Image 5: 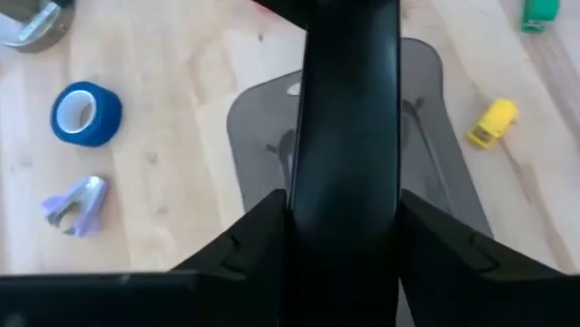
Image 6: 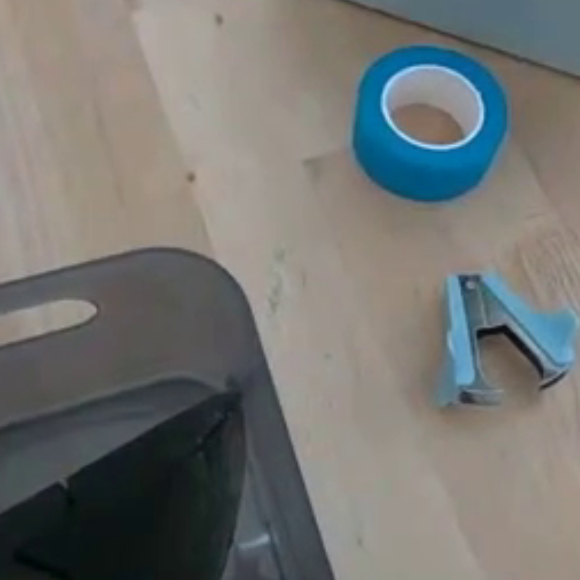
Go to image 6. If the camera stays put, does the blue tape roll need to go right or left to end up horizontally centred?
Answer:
left
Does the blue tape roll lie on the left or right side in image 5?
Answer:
left
